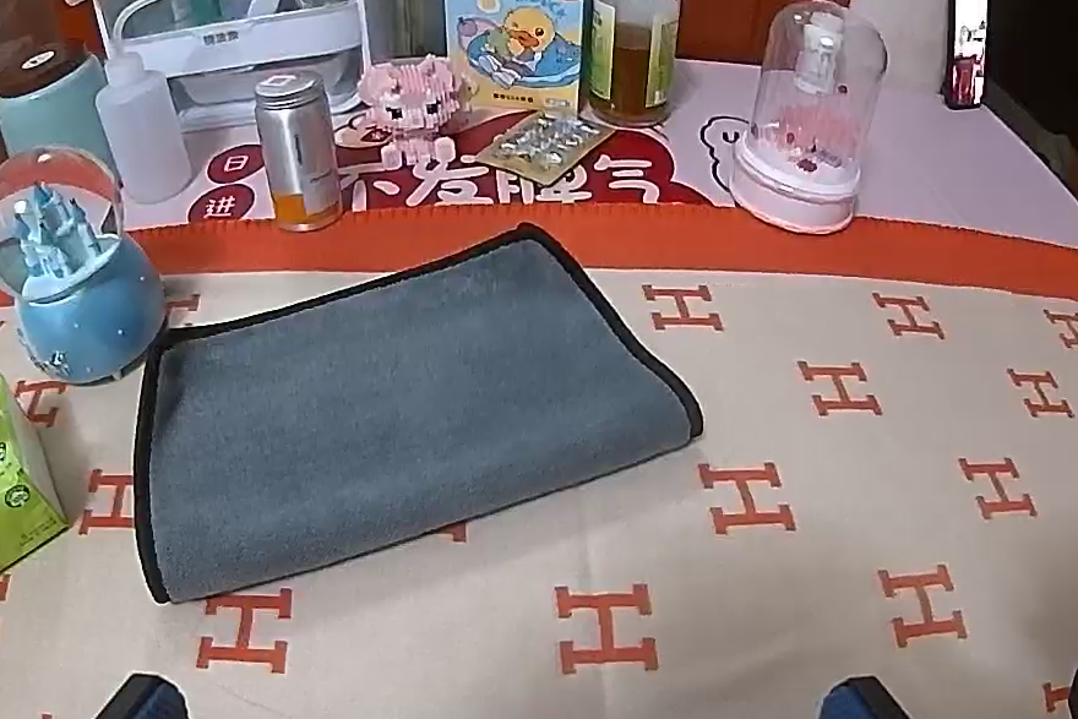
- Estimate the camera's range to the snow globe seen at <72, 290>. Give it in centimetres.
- 39.6cm.
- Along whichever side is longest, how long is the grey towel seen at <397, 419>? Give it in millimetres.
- 299mm.
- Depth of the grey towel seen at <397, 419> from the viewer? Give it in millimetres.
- 410mm.
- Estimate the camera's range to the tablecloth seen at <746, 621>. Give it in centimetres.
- 35.1cm.
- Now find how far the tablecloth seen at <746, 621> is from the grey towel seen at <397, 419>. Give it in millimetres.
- 212mm.
